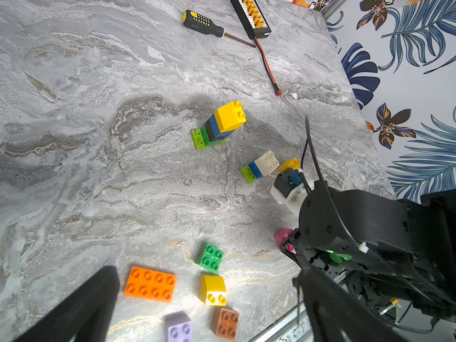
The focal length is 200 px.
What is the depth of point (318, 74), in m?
0.591
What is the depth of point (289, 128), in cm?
47.0
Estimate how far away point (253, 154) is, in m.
0.402
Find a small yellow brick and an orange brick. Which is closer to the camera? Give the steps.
Small yellow brick: at (295, 161), depth ≈ 41.6 cm
Orange brick: at (151, 285), depth ≈ 25.9 cm
Comparison: 25.9 < 41.6
Closer to the camera: orange brick
